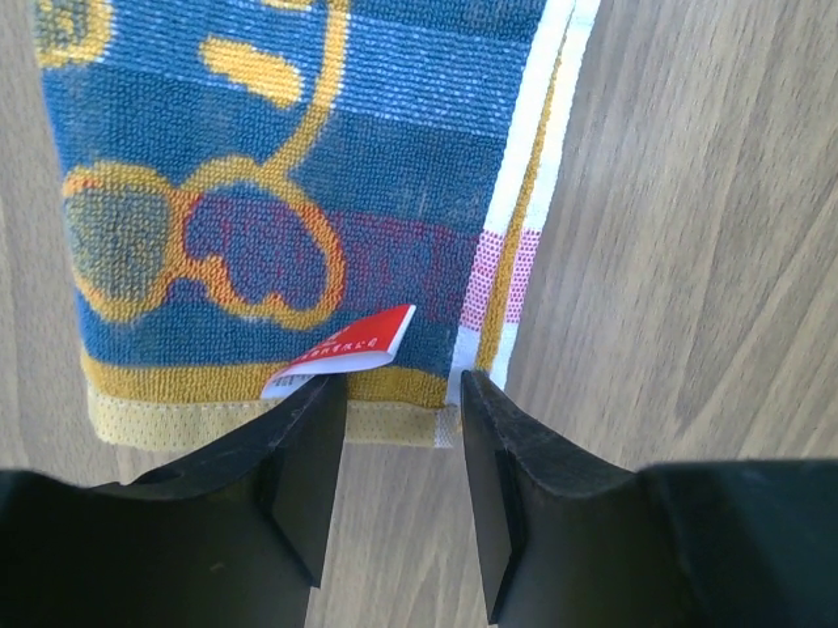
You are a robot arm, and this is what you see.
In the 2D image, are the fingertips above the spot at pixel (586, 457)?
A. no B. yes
B
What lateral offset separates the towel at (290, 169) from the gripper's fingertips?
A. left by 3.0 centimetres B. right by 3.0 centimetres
A
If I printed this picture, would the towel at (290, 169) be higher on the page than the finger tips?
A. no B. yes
B
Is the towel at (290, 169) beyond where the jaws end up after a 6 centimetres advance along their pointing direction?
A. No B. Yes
A
